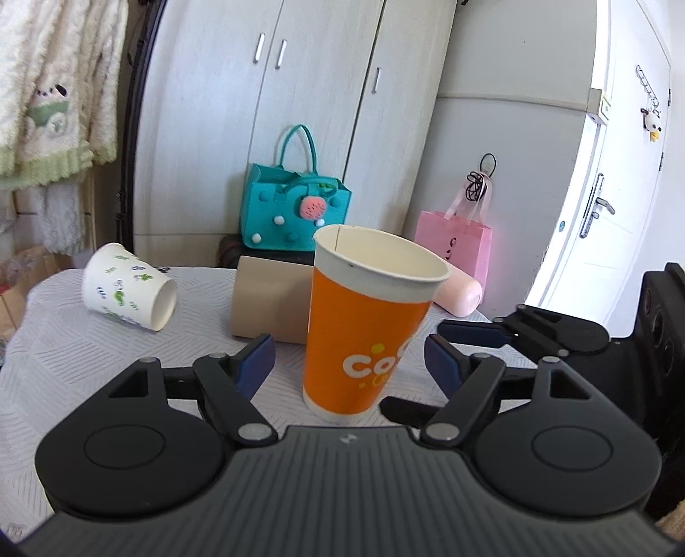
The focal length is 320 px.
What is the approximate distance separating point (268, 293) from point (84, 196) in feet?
3.07

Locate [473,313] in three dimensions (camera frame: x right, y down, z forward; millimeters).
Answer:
(194, 74, 458)

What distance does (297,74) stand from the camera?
86.1 centimetres

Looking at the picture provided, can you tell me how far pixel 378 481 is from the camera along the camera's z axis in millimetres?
46

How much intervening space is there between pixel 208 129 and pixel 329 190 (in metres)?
0.41

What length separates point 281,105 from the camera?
34.84 inches

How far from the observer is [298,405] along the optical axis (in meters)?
0.23

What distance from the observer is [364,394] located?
0.21m

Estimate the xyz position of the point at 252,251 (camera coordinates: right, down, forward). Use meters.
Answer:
(-0.259, -0.036, 0.863)

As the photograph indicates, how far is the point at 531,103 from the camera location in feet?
2.62

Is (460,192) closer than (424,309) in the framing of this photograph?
No

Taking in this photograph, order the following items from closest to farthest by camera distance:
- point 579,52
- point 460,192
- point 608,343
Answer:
point 608,343
point 579,52
point 460,192

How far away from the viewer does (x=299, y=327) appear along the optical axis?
0.28m

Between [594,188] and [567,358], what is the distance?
3.036 ft

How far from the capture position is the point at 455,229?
1.03 m

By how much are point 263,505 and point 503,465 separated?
0.142 feet

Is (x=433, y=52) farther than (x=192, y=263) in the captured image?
Yes

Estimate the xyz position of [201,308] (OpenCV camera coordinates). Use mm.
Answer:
(-152, 46, 311)

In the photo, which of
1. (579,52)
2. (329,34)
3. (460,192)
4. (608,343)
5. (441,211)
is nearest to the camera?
(608,343)

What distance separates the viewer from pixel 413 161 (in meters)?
1.25

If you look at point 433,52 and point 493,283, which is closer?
point 493,283

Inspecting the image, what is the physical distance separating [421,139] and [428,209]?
0.29 meters

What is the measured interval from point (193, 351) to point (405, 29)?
1233mm
